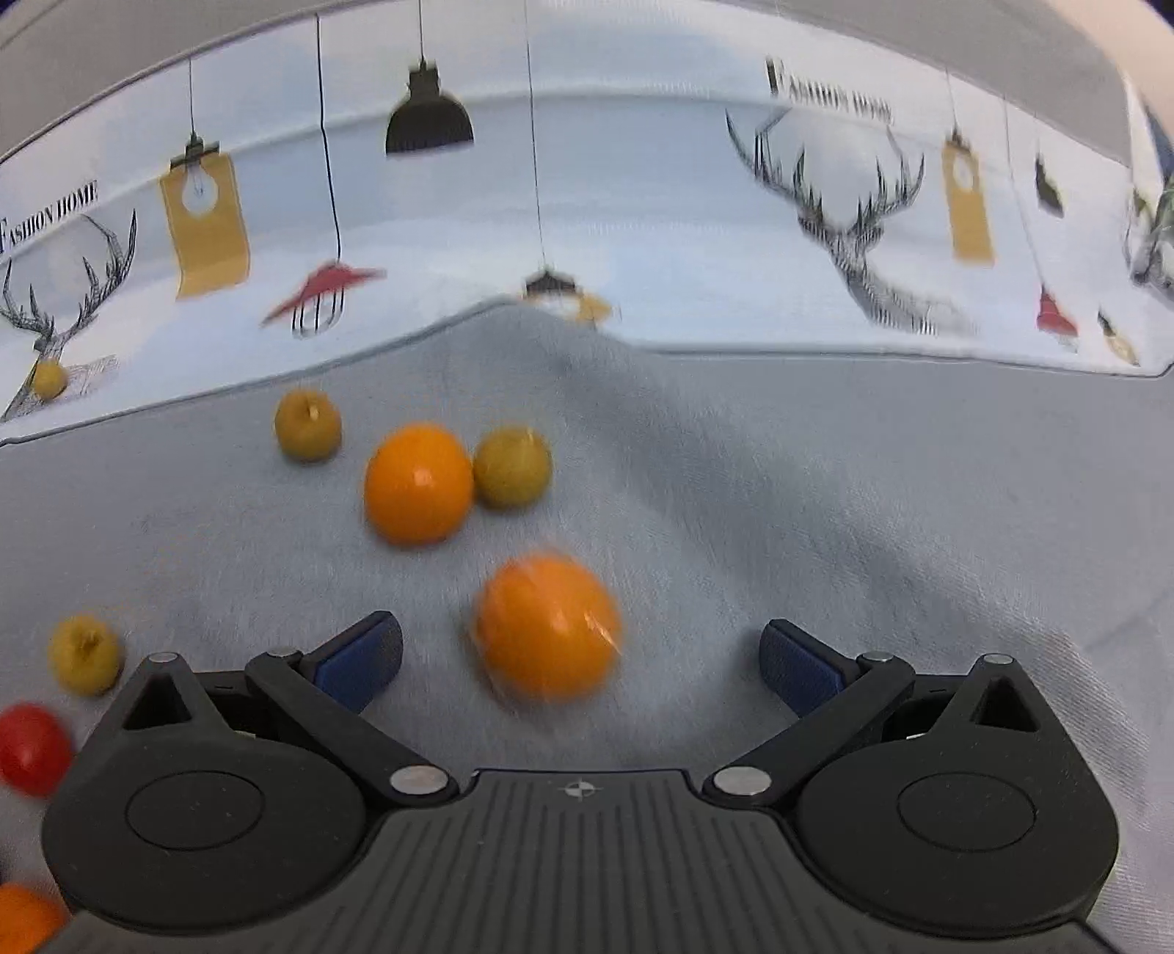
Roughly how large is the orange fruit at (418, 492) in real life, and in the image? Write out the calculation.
True span ≈ 3.6 cm
Opposite edges: (418, 423), (418, 544)
Apparent span = 544 - 423 = 121 px
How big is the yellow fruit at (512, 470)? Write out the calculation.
True span ≈ 2.5 cm
Opposite edges: (512, 427), (512, 507)
Apparent span = 507 - 427 = 80 px
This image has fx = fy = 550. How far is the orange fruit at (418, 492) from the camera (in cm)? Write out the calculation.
Distance from the camera = focal length × true span / apparent span = 550 × 3.6 / 121 = 16.4 cm
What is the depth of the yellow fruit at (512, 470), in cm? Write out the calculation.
Distance from the camera = focal length × true span / apparent span = 550 × 2.5 / 80 = 17.2 cm
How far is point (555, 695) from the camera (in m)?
0.12
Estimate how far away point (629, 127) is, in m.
0.30
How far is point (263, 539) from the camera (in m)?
0.16
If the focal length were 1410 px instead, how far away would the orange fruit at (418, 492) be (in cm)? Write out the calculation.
Distance from the camera = focal length × true span / apparent span = 1410 × 3.6 / 121 = 42.0 cm
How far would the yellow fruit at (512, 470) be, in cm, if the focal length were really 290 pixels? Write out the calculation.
Distance from the camera = focal length × true span / apparent span = 290 × 2.5 / 80 = 9.1 cm
